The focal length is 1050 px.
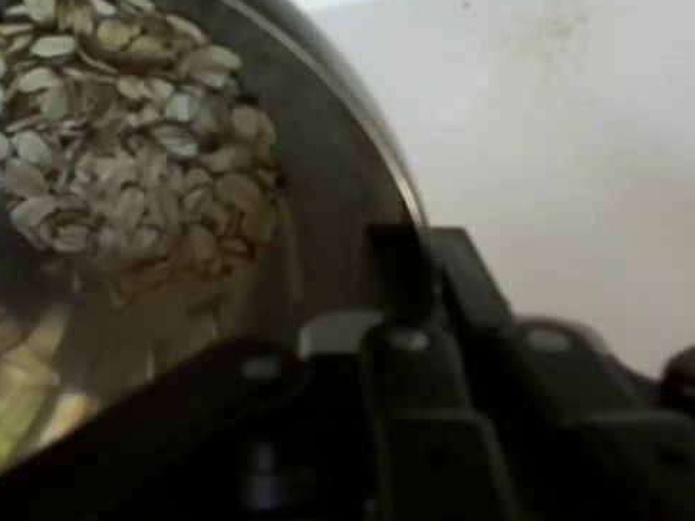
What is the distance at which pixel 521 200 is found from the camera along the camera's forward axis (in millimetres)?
242

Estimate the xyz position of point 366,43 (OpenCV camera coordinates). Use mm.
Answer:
(4, -48, 231)

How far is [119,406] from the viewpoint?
4.43 inches

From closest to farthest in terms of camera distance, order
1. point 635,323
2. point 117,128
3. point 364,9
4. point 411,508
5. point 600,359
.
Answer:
point 411,508
point 600,359
point 117,128
point 364,9
point 635,323

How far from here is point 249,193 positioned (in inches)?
7.73

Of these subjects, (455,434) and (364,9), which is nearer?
(455,434)

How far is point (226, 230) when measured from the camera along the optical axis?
199 mm

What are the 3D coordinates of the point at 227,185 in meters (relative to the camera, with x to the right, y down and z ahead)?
(-0.023, -0.014, 0.197)

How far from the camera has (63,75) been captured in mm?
189

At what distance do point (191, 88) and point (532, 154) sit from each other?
83 millimetres

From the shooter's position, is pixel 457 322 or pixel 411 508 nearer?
pixel 411 508

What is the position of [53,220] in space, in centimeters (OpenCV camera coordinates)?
(-5.8, -0.8, 20.1)

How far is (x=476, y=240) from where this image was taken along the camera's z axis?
0.818 feet

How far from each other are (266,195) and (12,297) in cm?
5.4

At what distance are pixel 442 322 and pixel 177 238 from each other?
0.252 feet

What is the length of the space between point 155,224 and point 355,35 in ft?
0.215

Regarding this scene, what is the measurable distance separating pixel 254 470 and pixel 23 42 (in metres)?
0.102

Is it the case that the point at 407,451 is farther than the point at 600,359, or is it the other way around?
the point at 600,359

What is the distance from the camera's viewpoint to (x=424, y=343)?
12.9cm

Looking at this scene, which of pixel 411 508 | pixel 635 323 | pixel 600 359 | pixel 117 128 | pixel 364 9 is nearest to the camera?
pixel 411 508

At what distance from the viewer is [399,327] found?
0.132 m

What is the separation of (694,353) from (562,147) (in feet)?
0.356

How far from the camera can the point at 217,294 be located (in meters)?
0.200
